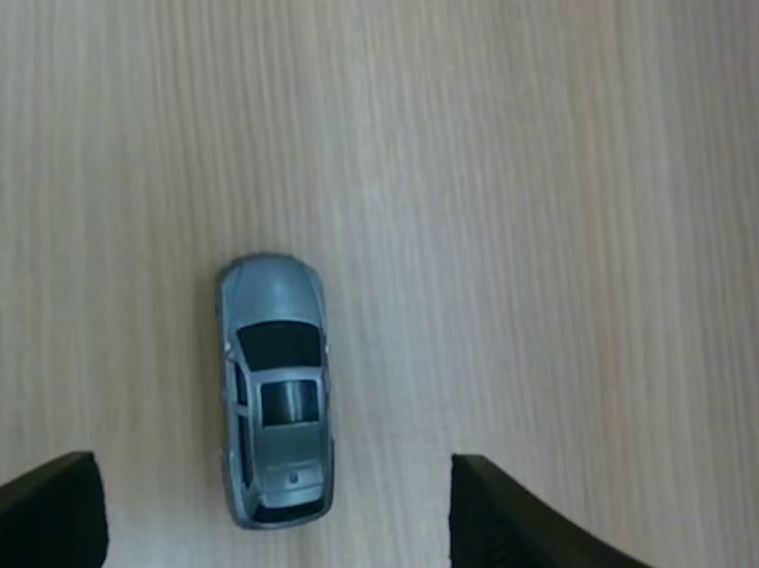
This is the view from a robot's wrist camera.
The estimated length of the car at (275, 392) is 67 millimeters.
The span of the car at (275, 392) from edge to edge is 25 millimeters.
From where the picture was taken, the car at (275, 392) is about 148 millimeters away.
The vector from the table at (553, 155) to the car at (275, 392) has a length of 119 millimeters.
